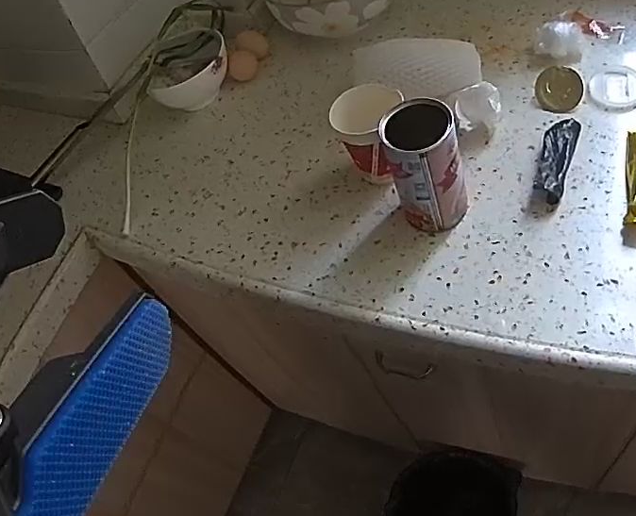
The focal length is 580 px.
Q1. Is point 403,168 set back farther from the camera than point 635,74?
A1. no

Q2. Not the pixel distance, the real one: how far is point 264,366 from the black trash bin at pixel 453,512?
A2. approximately 44.4 centimeters

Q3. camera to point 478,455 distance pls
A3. approximately 91.7 centimeters

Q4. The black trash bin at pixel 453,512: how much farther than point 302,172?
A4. approximately 34.0 centimeters

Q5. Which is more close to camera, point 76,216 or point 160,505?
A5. point 76,216

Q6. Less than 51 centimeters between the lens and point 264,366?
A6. no

